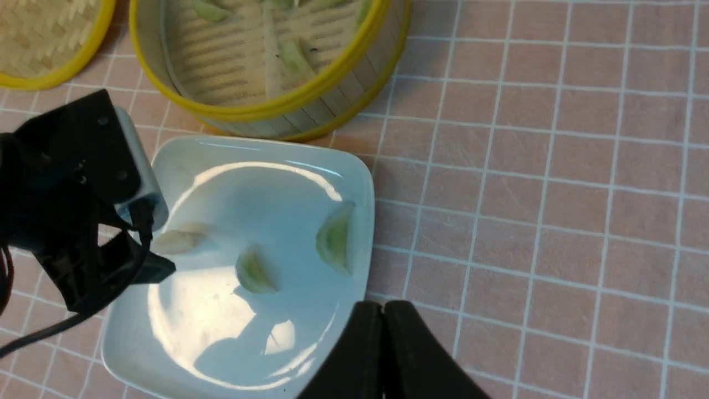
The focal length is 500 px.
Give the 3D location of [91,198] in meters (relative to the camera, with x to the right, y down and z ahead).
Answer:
(-0.181, -0.007, 0.334)

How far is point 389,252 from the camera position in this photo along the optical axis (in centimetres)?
42.9

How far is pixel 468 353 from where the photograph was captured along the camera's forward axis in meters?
0.393

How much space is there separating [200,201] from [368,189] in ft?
0.574

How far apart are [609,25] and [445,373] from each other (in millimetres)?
429

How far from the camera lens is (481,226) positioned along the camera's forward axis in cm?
41.2

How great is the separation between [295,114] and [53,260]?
211mm

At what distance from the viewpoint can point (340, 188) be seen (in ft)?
1.465

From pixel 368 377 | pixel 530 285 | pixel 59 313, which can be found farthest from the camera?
pixel 59 313

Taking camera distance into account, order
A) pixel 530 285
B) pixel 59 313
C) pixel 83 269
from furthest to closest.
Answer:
1. pixel 59 313
2. pixel 530 285
3. pixel 83 269

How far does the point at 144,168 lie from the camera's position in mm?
323

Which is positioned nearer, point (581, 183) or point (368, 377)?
point (368, 377)

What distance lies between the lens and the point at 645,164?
388 millimetres

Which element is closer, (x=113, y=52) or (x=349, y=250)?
(x=349, y=250)

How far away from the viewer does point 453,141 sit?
437mm

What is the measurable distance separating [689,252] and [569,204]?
8.7 centimetres

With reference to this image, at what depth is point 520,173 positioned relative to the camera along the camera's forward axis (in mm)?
414

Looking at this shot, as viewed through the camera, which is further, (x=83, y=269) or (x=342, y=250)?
(x=342, y=250)

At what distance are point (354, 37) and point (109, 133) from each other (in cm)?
19.9

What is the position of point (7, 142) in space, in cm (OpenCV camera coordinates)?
(-21.3, -4.0, 30.0)

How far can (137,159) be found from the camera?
0.317m

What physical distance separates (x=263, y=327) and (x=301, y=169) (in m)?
0.145

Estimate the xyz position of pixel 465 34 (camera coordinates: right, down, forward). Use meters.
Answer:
(0.091, -0.158, 0.459)
